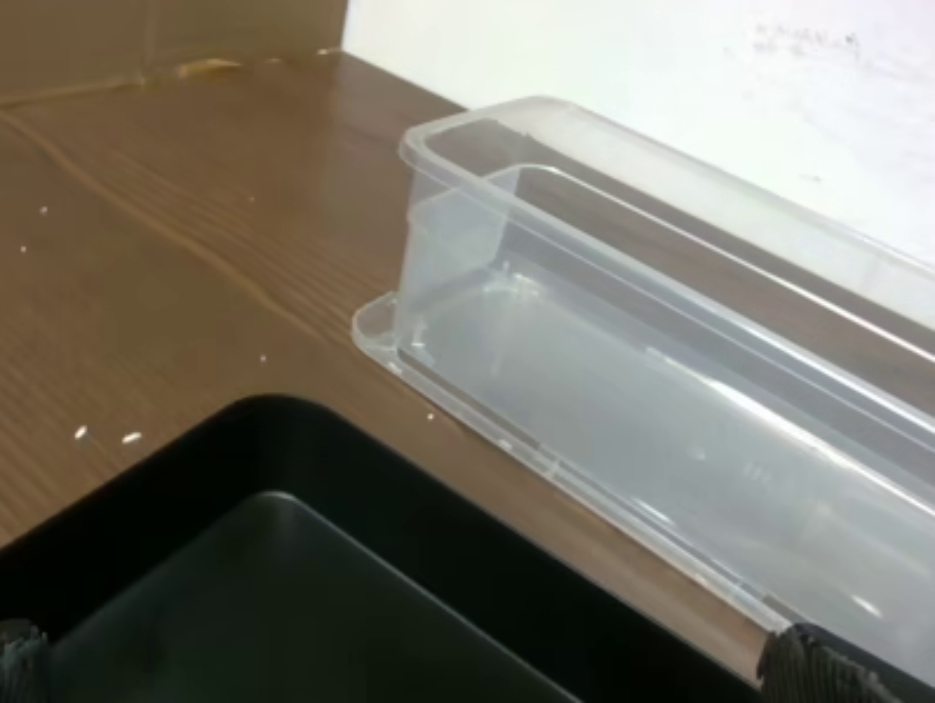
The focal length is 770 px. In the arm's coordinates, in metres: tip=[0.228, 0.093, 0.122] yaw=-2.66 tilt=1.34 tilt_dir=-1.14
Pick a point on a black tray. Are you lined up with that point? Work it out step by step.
Black tray: pixel (339, 654)
Spot straight below the gripper: below the image
Gap right in the image ≈ 0.007 m
Gap up in the image ≈ 0.080 m
Image right, in the arm's axes = (cos(yaw), sin(yaw)) = (cos(-2.66), sin(-2.66)) = (-0.886, -0.463)
Image up, in the arm's axes = (-sin(yaw), cos(yaw)) = (0.463, -0.886)
Move = gap right · image right + gap up · image up = 0.007 · (-0.886, -0.463) + 0.080 · (0.463, -0.886) = (0.031, -0.074) m
Goal = tip + move = (0.228, 0.093) + (0.031, -0.074) = (0.259, 0.019) m
Length of the move = √(0.031² + (-0.074)²) = 0.080 m
Lined up (within 0.02 m)? 0.080 ≥ 0.02, so no
